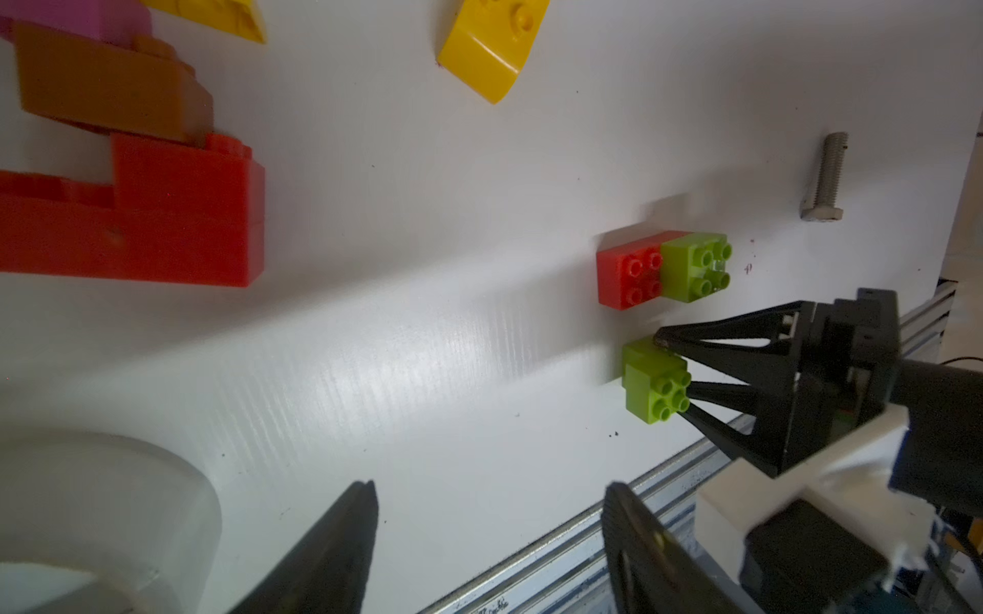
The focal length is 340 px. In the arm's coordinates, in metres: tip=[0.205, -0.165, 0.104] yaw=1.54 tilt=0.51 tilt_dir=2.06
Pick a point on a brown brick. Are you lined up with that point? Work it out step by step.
Brown brick: pixel (97, 86)
Going straight down, the gripper lands at: (411, 374)
Offset right in the image ≈ -0.084 m
Offset up in the image ≈ 0.103 m
Image right, in the arm's axes = (cos(yaw), sin(yaw)) = (cos(1.54), sin(1.54)) = (0.031, 1.000)
Image up, in the arm's axes = (-sin(yaw), cos(yaw)) = (-1.000, 0.031)
Move = offset right × image right + offset up × image up = -0.084 × (0.031, 1.000) + 0.103 × (-1.000, 0.031) = (-0.106, -0.081) m
Target = tip + move = (0.205, -0.165) + (-0.106, -0.081) = (0.099, -0.246) m
Distance to move = √((-0.106)² + (-0.081)²) = 0.133 m
Lined up (within 0.02 m)? 0.133 ≥ 0.02, so no
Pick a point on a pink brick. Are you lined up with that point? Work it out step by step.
Pink brick: pixel (104, 20)
Going straight down, the gripper lands at: (411, 374)
Offset right in the image ≈ -0.081 m
Offset up in the image ≈ 0.119 m
Image right, in the arm's axes = (cos(yaw), sin(yaw)) = (cos(1.54), sin(1.54)) = (0.031, 1.000)
Image up, in the arm's axes = (-sin(yaw), cos(yaw)) = (-1.000, 0.031)
Move = offset right × image right + offset up × image up = -0.081 × (0.031, 1.000) + 0.119 × (-1.000, 0.031) = (-0.122, -0.077) m
Target = tip + move = (0.205, -0.165) + (-0.122, -0.077) = (0.083, -0.242) m
Distance to move = √((-0.122)² + (-0.077)²) = 0.144 m
Lined up (within 0.02 m)? 0.144 ≥ 0.02, so no
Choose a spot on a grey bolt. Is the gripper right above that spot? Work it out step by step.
Grey bolt: pixel (824, 212)
Going straight down, the gripper lands at: (411, 374)
Offset right in the image ≈ 0.331 m
Offset up in the image ≈ 0.078 m
Image right, in the arm's axes = (cos(yaw), sin(yaw)) = (cos(1.54), sin(1.54)) = (0.031, 1.000)
Image up, in the arm's axes = (-sin(yaw), cos(yaw)) = (-1.000, 0.031)
Move = offset right × image right + offset up × image up = 0.331 × (0.031, 1.000) + 0.078 × (-1.000, 0.031) = (-0.068, 0.333) m
Target = tip + move = (0.205, -0.165) + (-0.068, 0.333) = (0.137, 0.168) m
Distance to move = √((-0.068)² + 0.333²) = 0.340 m
Lined up (within 0.02 m)? 0.340 ≥ 0.02, so no
